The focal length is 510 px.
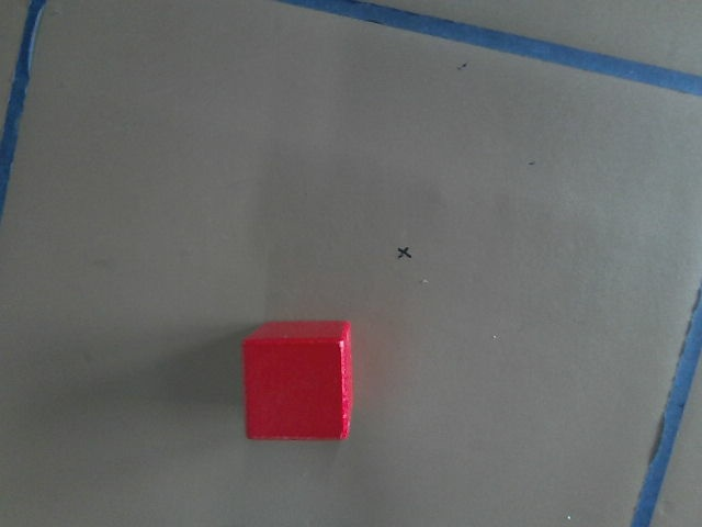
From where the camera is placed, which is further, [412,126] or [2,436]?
[2,436]

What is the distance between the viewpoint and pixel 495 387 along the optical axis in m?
0.29

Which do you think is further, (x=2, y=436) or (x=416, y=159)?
(x=2, y=436)

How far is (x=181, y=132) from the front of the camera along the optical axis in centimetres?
28.6

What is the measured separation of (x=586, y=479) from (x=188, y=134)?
29.8cm

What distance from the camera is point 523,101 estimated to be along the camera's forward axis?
276 millimetres

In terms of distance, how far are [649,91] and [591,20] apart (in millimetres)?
49

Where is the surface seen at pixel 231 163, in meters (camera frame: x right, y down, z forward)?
(-0.068, -0.056, 0.286)

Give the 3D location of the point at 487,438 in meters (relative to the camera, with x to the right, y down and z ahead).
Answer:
(0.077, 0.100, 0.288)

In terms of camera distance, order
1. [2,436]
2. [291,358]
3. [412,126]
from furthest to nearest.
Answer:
[2,436], [412,126], [291,358]

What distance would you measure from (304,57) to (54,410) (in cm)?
25.2

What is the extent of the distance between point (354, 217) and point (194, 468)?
0.17 metres

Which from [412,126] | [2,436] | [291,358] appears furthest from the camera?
[2,436]

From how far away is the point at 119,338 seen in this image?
296mm

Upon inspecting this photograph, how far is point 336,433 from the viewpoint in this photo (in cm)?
24.0

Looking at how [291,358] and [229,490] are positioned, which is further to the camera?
[229,490]

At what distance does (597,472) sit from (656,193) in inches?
6.24

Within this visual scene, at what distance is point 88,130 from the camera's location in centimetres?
28.9

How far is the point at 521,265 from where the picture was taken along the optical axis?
0.922 feet

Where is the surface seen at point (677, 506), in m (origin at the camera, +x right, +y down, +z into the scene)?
(0.184, 0.139, 0.285)

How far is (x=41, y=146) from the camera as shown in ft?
0.96

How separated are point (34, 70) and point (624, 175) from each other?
336 mm

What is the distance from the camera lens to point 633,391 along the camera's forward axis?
0.28 meters
